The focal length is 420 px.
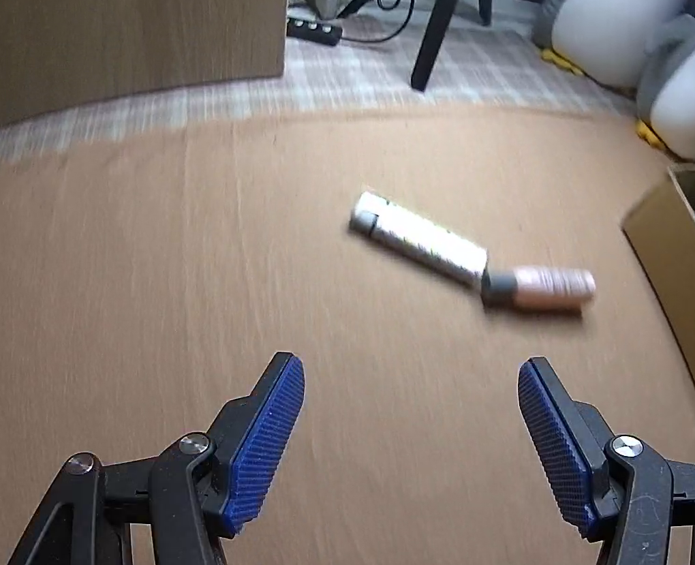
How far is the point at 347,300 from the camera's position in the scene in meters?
0.221

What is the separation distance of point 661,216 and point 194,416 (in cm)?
31.3

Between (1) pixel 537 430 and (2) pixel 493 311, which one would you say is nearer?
(1) pixel 537 430

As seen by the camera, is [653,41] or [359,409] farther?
[653,41]

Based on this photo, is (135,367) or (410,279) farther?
(410,279)

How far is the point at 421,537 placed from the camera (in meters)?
0.168

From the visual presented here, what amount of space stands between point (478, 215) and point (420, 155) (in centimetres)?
6.0

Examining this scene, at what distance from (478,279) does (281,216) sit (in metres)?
0.117

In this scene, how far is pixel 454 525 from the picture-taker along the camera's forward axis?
172 millimetres

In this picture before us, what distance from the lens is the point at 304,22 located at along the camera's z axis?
1.086 ft

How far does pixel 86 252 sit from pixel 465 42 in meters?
0.392

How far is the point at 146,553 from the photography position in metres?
0.148

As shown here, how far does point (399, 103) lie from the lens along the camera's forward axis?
303 millimetres

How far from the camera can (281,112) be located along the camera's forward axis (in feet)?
0.920

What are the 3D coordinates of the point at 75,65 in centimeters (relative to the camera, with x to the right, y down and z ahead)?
(-21.3, -15.3, 23.8)

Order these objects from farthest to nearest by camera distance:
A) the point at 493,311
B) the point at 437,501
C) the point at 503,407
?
the point at 493,311, the point at 503,407, the point at 437,501

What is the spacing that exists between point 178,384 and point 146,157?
151 millimetres

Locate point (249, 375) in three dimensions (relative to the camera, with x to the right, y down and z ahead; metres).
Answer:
(-0.048, 0.045, 0.197)

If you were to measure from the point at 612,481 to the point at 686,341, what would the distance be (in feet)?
0.788

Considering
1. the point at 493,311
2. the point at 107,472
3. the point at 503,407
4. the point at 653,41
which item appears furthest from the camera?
the point at 653,41

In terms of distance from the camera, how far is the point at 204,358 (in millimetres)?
197

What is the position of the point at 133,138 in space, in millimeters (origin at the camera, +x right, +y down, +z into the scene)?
(-152, -95, 255)

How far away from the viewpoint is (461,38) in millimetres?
378
